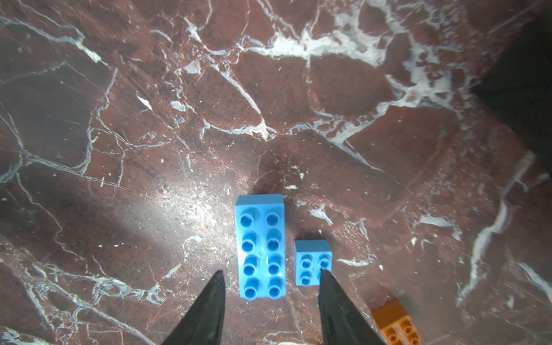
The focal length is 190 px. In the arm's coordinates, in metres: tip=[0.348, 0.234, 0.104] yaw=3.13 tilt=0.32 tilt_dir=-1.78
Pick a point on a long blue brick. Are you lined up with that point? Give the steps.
Long blue brick: pixel (260, 247)
Spot straight below the gripper: (269, 247)
Error right in the picture ≈ -0.005 m
Error up in the picture ≈ -0.002 m
Picture right, in the arm's axes = (cos(yaw), sin(yaw)) = (cos(3.13), sin(3.13)) = (-1.000, 0.012)
Picture up, in the arm's axes = (-sin(yaw), cos(yaw)) = (-0.012, -1.000)
Move = error right × picture right + error up × picture up = -0.005 × (-1.000, 0.012) + (-0.002) × (-0.012, -1.000) = (0.005, 0.002) m
Target = tip + move = (0.348, 0.234) + (0.005, 0.002) = (0.353, 0.236) m
Distance to move = √(0.005² + 0.002²) = 0.005 m
Lined up (within 0.02 m)? 0.005 < 0.02, so yes
